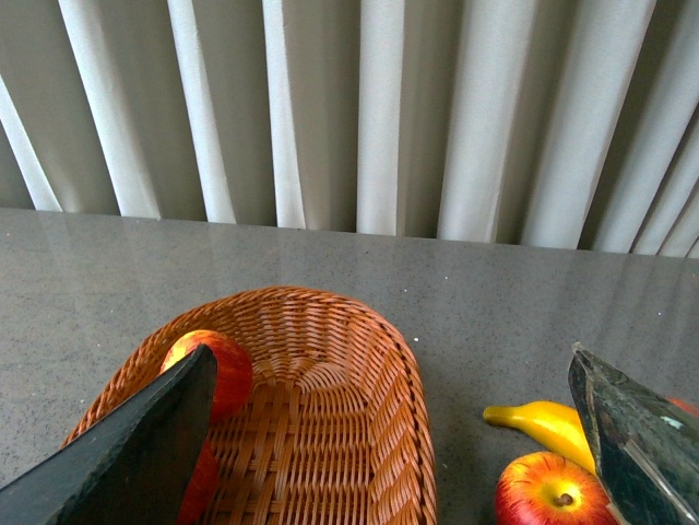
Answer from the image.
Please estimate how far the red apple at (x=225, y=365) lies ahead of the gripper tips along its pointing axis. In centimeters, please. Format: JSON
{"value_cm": 16.9}
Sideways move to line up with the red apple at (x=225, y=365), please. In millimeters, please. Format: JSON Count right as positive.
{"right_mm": -101}
